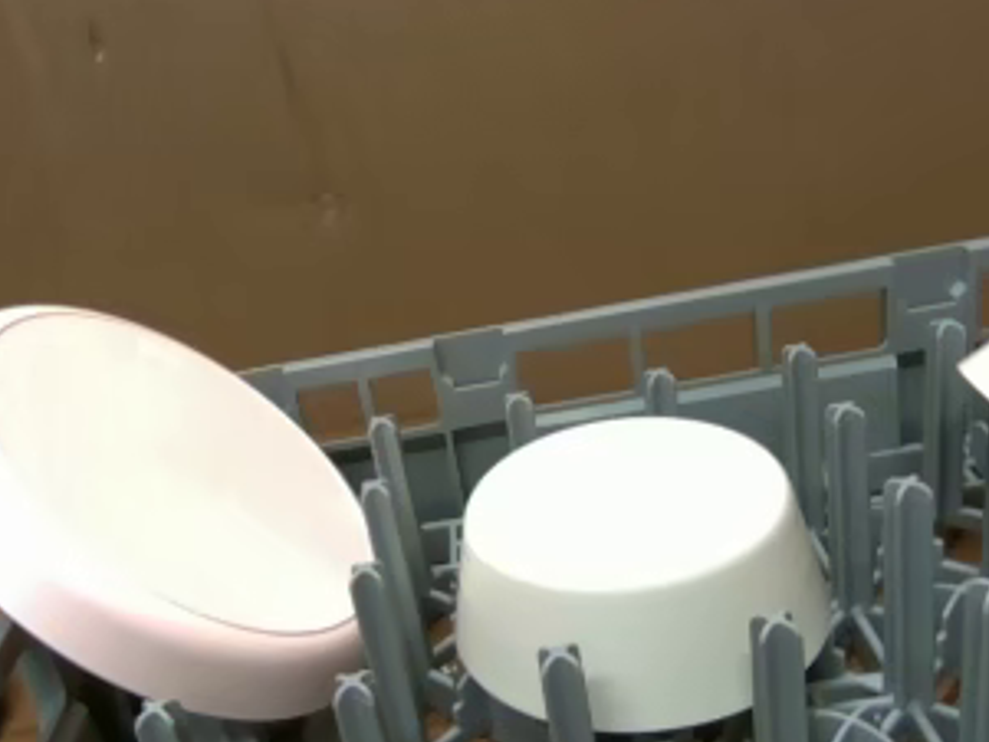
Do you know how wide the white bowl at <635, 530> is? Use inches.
Looks like 4.2 in.
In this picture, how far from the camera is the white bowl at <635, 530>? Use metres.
That's 0.309 m.
